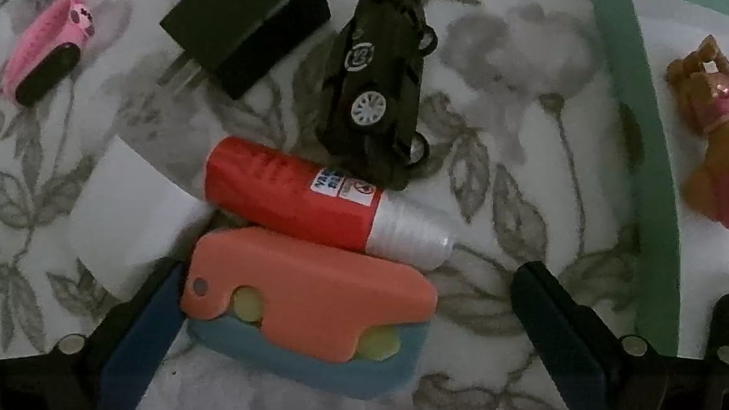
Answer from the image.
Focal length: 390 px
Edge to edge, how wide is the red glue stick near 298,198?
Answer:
About 0.8 inches.
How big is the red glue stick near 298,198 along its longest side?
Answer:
About 3.0 inches.
